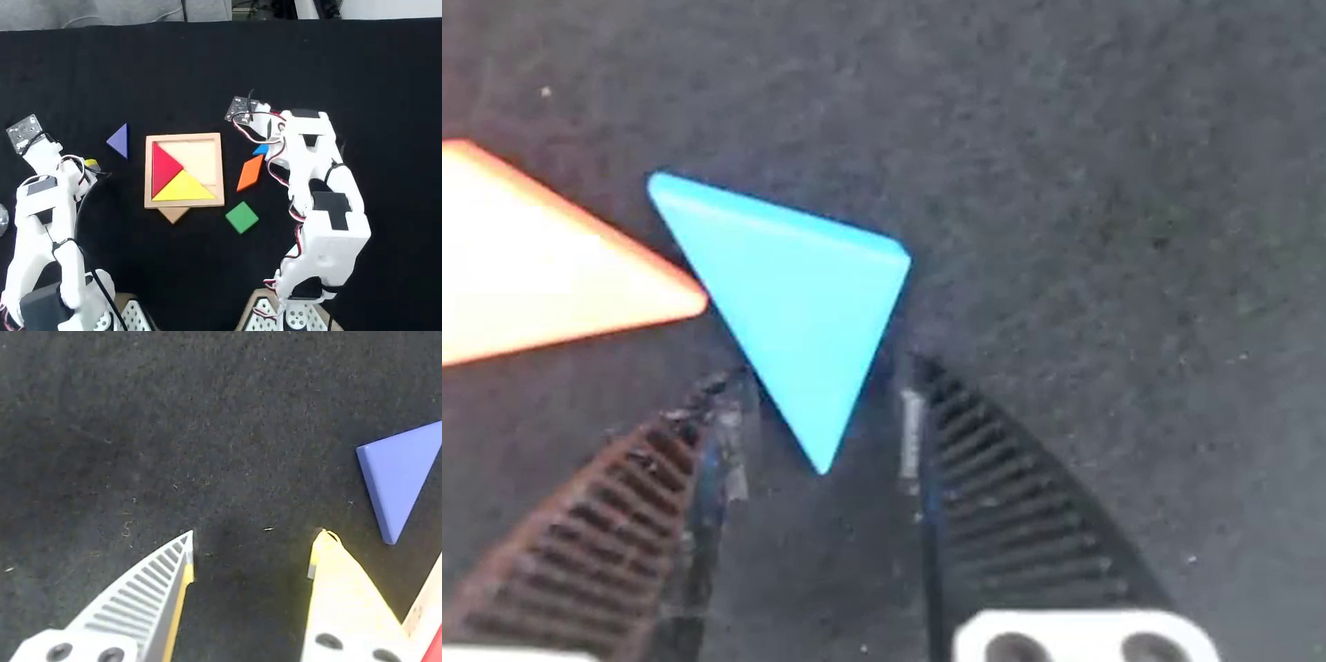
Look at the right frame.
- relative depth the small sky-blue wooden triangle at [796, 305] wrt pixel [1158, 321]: -2.9 centimeters
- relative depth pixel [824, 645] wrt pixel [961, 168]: 3.0 centimeters
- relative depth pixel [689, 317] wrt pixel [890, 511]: -2.4 centimeters
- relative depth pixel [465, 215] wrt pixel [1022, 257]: -3.1 centimeters
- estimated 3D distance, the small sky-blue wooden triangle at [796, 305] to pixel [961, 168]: 3.0 centimeters
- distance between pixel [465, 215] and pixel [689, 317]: 3.1 centimeters
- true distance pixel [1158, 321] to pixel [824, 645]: 7.7 centimeters
